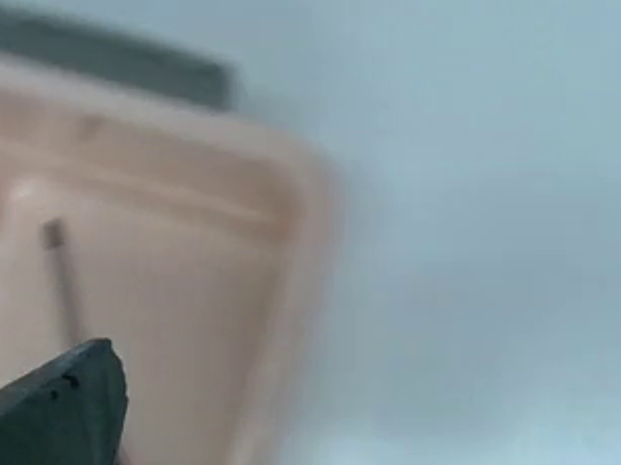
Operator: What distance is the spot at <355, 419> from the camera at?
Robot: 434 millimetres
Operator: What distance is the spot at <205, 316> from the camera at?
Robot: 450 millimetres
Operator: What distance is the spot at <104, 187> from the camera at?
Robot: 457 millimetres
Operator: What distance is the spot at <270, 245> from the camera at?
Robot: 448 millimetres
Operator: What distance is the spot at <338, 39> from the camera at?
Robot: 466 millimetres
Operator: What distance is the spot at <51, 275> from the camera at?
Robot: 463 millimetres
